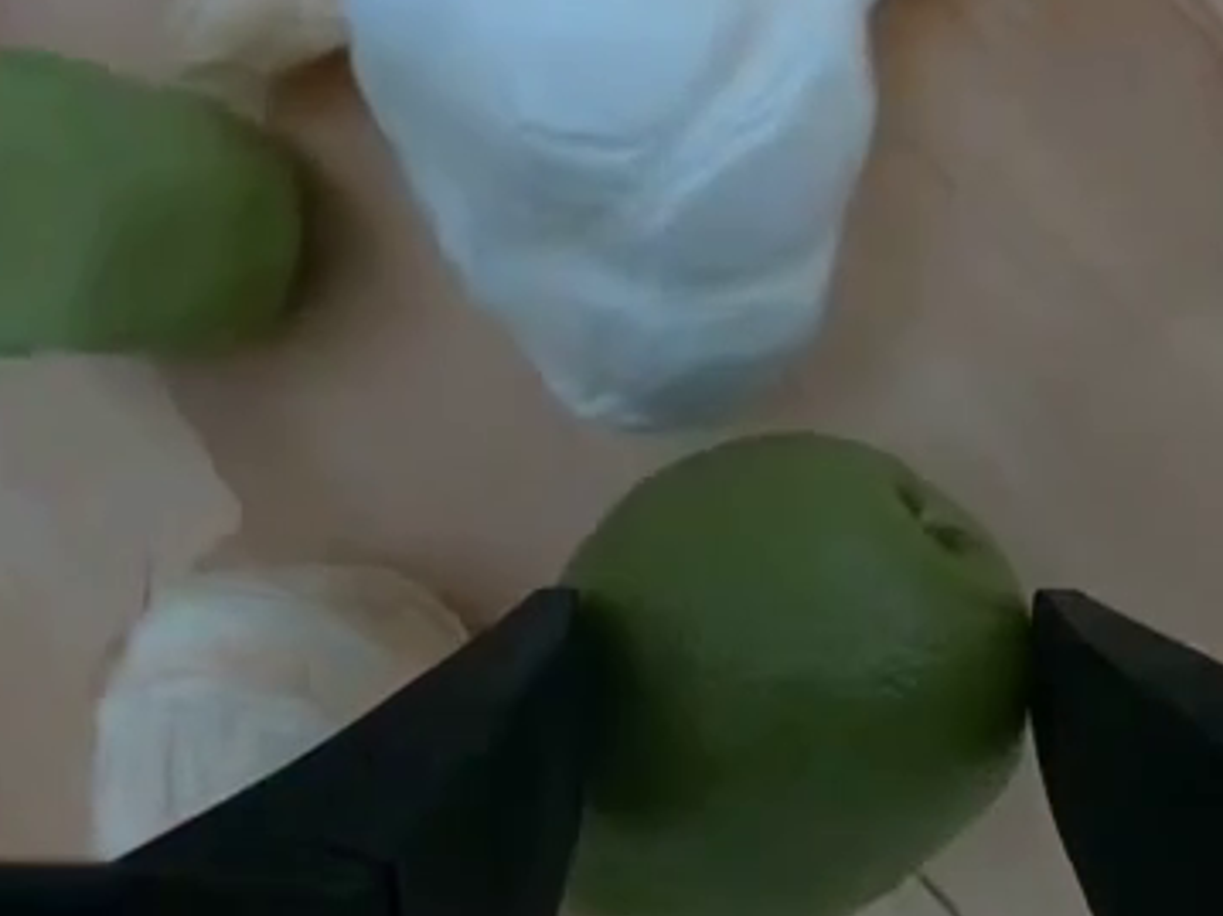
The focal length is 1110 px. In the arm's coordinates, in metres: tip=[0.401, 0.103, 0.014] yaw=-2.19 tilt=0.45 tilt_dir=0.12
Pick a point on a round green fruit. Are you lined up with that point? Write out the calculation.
Round green fruit: at (798, 682)
Where the gripper would land: (822, 633)
Gap right in the picture ≈ 0.001 m
Gap up in the picture ≈ 0.000 m
Picture right, in the arm's axes = (cos(yaw), sin(yaw)) = (cos(-2.19), sin(-2.19)) = (-0.580, -0.814)
Picture up, in the arm's axes = (-sin(yaw), cos(yaw)) = (0.814, -0.580)
Move = gap right · picture right + gap up · picture up = 0.001 · (-0.580, -0.814) + 0.000 · (0.814, -0.580) = (-0.001, -0.001) m
Target = tip + move = (0.401, 0.103) + (-0.001, -0.001) = (0.400, 0.102) m
Length of the move = √((-0.001)² + (-0.001)²) = 0.001 m
Lined up (within 0.02 m)? 0.001 < 0.02, so yes
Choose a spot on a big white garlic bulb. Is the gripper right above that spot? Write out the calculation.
Big white garlic bulb: at (621, 117)
Where the gripper would land: (822, 633)
Gap right in the picture ≈ -0.013 m
Gap up in the picture ≈ 0.047 m
Picture right, in the arm's axes = (cos(yaw), sin(yaw)) = (cos(-2.19), sin(-2.19)) = (-0.580, -0.814)
Picture up, in the arm's axes = (-sin(yaw), cos(yaw)) = (0.814, -0.580)
Move = gap right · picture right + gap up · picture up = -0.013 · (-0.580, -0.814) + 0.047 · (0.814, -0.580) = (0.046, -0.017) m
Target = tip + move = (0.401, 0.103) + (0.046, -0.017) = (0.447, 0.086) m
Length of the move = √(0.046² + (-0.017)²) = 0.049 m
Lined up (within 0.02 m)? 0.049 ≥ 0.02, so no
